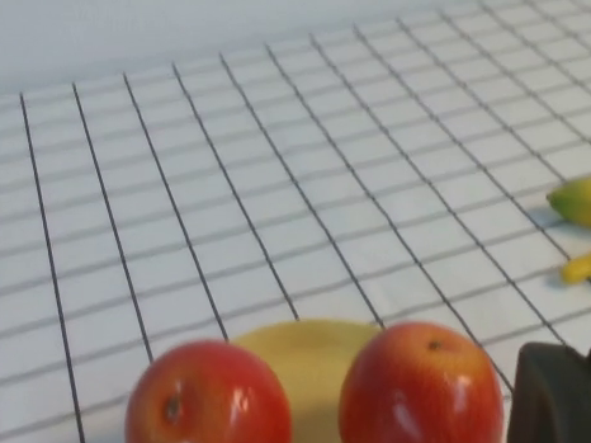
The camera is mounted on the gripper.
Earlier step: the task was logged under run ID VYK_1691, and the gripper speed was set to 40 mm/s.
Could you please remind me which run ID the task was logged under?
VYK_1691
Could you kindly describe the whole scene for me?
A white surface with a dark grid pattern fills most of the view, with two shiny red, apple-like fruits and a yellow plate near the bottom. Part of a green and yellow object and a smaller yellow piece show at the right edge. A dark part, probably the gripper, is in the lower right corner.
Next, the distance between the spot at (409, 337) and the yellow plate seen at (299, 349). In inches, please. Just the number.
4.4
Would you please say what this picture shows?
Two round red fruits that look like apples are by a yellow plate on a white surface with a dark grid pattern.
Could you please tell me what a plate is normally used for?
A plate is normally used for holding or serving food.
What distance separates the apples seen at (208, 425) from the camera? In inches, please. Just the number.
13.3
